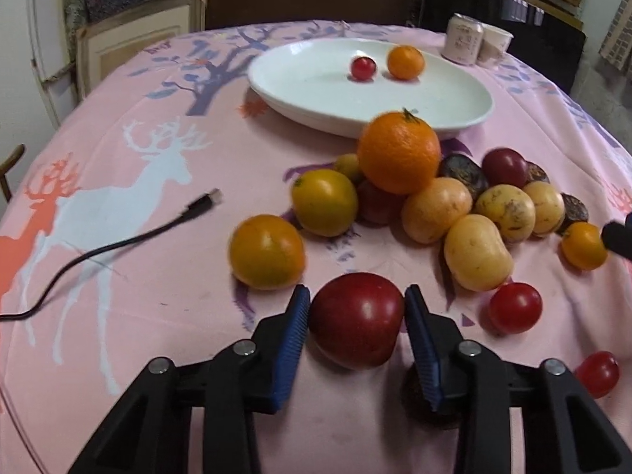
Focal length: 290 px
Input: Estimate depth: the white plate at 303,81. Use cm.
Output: About 29.4 cm.
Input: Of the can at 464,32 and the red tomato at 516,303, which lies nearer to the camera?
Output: It looks like the red tomato is nearer.
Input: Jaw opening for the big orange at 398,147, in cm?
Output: Something like 4.5 cm.
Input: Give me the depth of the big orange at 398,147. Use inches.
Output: That's 5.5 in.
